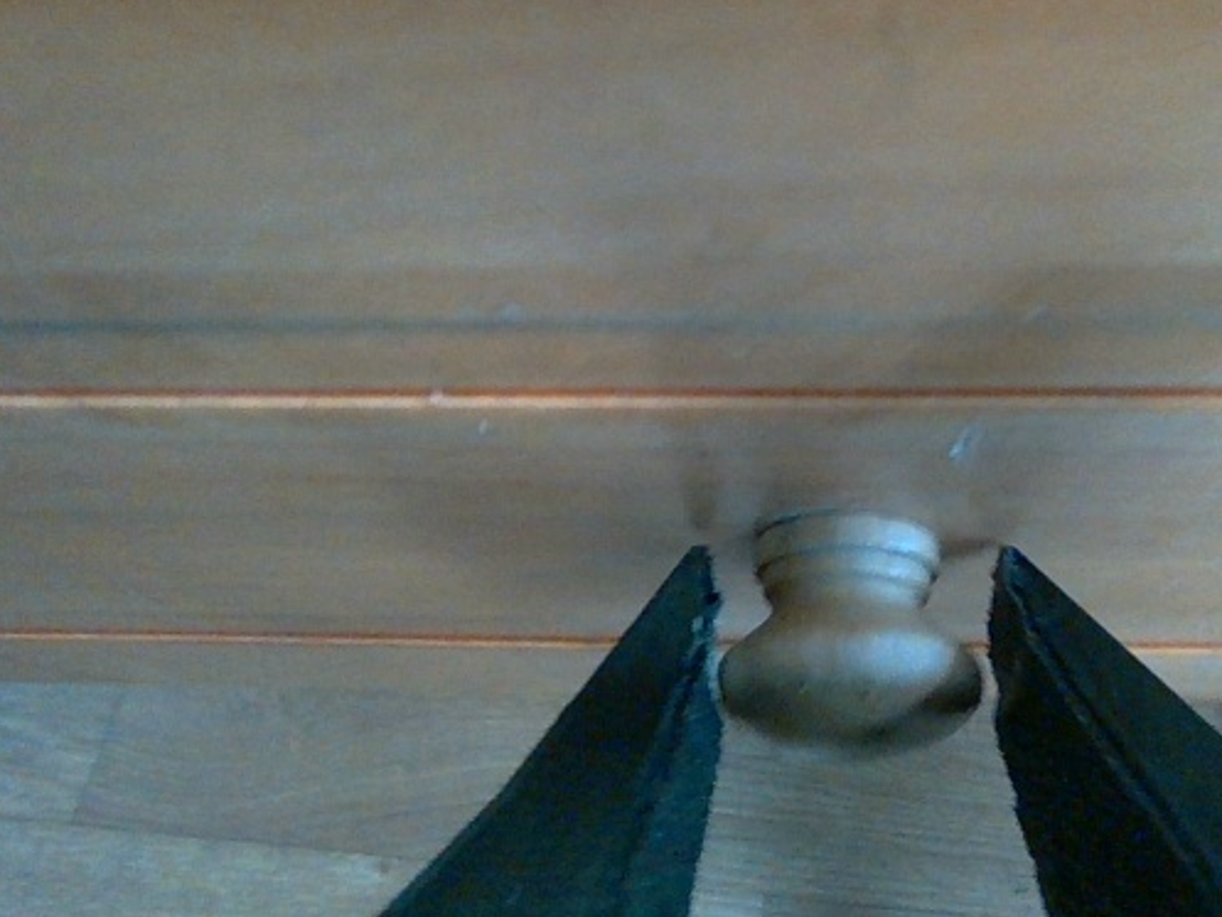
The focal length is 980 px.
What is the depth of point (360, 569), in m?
0.099
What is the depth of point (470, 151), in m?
0.050
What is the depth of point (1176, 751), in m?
0.068
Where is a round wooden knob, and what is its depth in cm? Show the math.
Pixel: (851, 652)
Edge pixels: (842, 747), (875, 511)
Size in pixels = sqrt((875 - 842)**2 + (747 - 511)**2) = 238 px
Real size ~ 2.0 cm
Distance from the camera = focal length * real size / size in pixels = 980 * 2.0 / 238 = 8.2 cm
